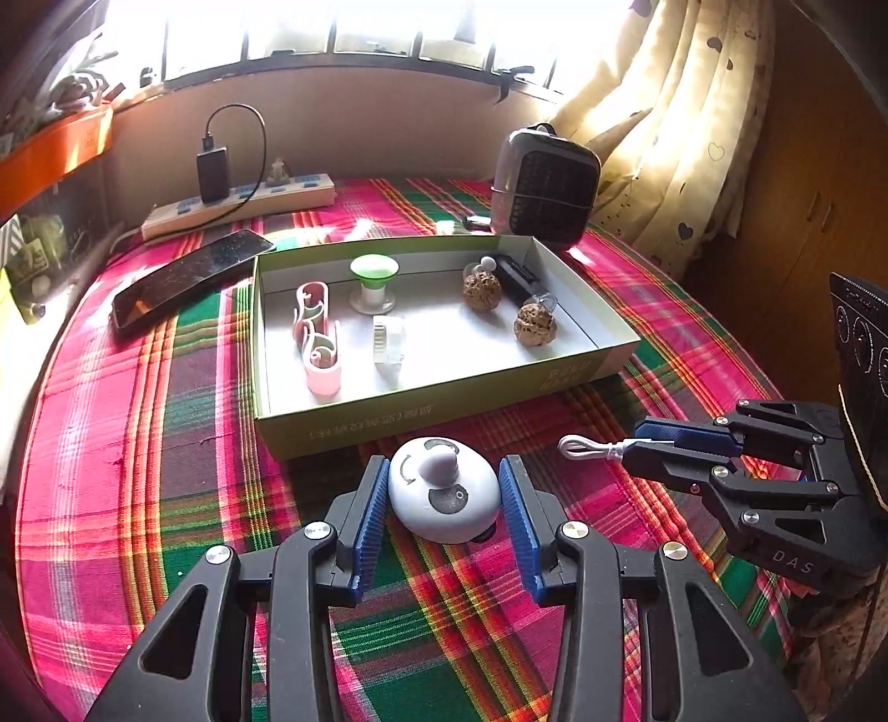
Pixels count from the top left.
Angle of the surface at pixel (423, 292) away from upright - 88 degrees
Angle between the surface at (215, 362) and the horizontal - 0 degrees
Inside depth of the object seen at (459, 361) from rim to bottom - 0.035 m
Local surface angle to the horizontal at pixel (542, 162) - 84 degrees
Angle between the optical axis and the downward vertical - 46 degrees
